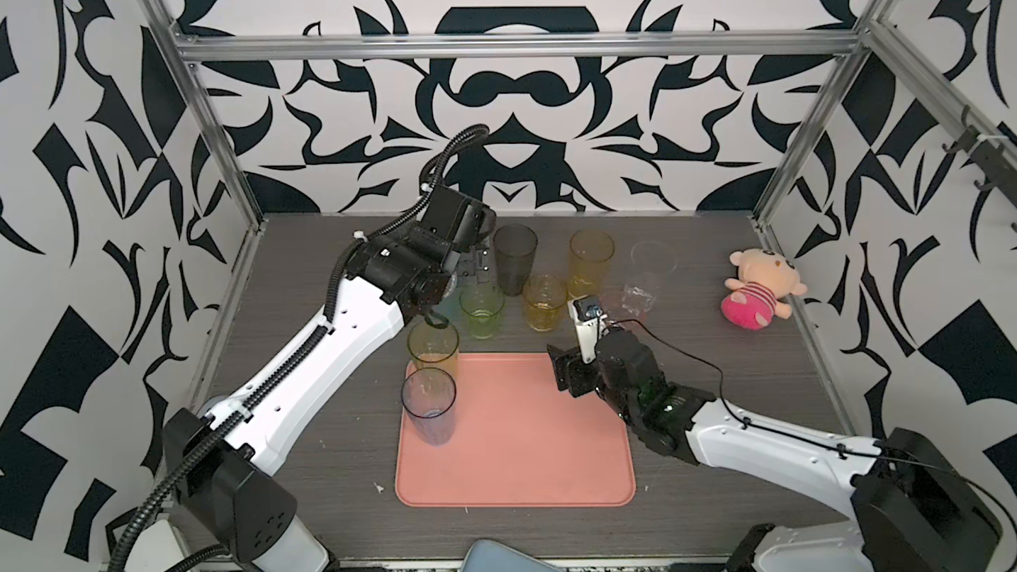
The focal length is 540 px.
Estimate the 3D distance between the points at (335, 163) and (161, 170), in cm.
32.8
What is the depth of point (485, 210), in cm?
59.7
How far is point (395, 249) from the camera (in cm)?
54.1
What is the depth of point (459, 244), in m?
0.590
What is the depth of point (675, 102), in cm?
107.2
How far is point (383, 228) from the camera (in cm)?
58.0
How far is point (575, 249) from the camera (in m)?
1.003
